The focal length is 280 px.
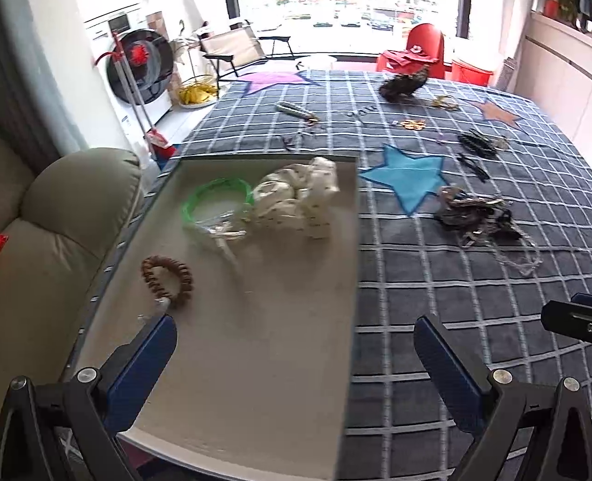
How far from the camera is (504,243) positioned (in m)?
0.24

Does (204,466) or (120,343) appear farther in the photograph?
(120,343)

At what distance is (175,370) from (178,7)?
2.21 metres

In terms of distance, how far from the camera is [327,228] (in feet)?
0.81

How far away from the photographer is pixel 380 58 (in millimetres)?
1478

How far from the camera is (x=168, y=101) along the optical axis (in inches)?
68.80

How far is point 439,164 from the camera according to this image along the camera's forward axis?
1.057 feet

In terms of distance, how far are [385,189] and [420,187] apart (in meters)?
0.04

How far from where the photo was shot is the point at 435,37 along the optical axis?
127.1 cm

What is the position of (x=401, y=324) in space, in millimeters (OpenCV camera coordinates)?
(82, 65, 205)

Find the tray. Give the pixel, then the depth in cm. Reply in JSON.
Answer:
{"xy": [245, 360], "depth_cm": 19.5}

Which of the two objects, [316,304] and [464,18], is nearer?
[316,304]

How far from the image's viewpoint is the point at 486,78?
137.5 cm

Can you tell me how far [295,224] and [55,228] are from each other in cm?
53.2

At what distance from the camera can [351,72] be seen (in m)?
0.56

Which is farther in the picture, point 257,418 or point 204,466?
point 257,418

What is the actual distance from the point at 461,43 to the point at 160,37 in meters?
2.02

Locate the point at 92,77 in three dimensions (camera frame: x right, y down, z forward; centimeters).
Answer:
(-78.4, -62.1, 74.8)
